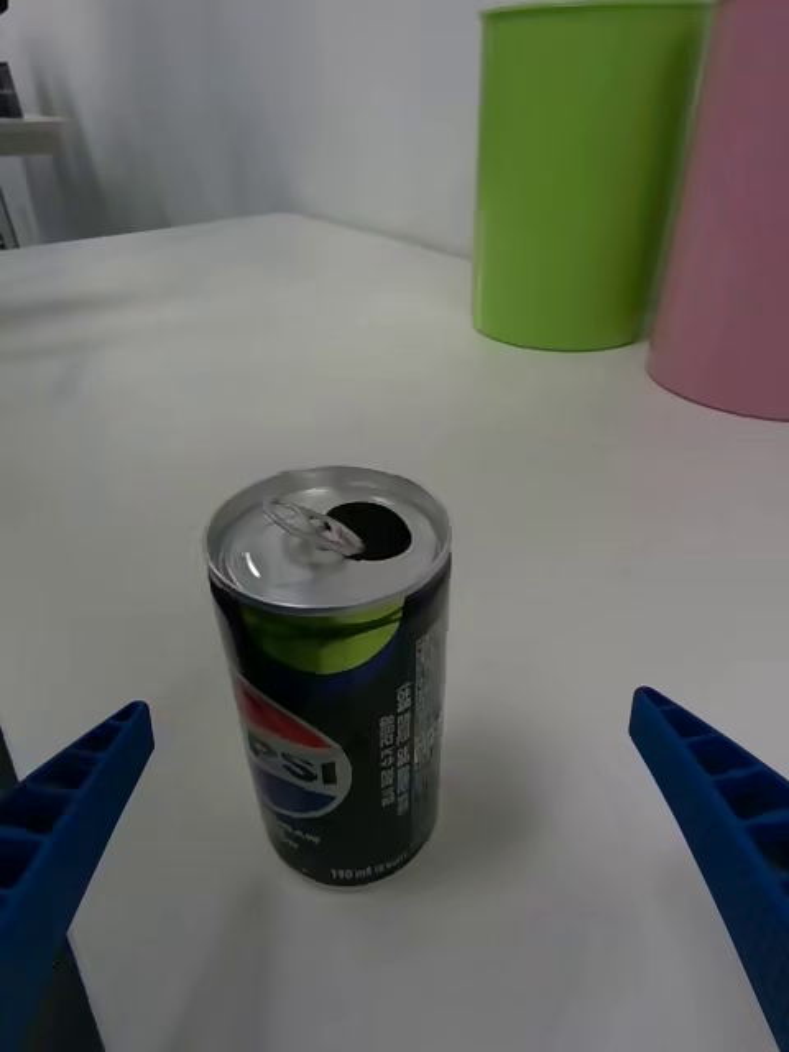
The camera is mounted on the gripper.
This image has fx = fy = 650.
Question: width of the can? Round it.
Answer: About 5 centimetres.

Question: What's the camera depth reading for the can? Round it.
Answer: About 13 centimetres.

